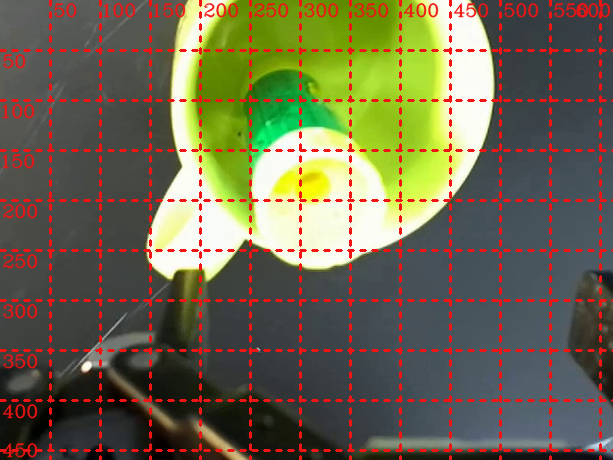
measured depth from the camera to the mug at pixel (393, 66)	25 cm
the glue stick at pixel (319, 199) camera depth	17 cm
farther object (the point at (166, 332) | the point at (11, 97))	The point at (11, 97)
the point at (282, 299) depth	31 cm
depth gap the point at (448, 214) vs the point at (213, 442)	22 cm
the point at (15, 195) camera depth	27 cm
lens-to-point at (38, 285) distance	28 cm
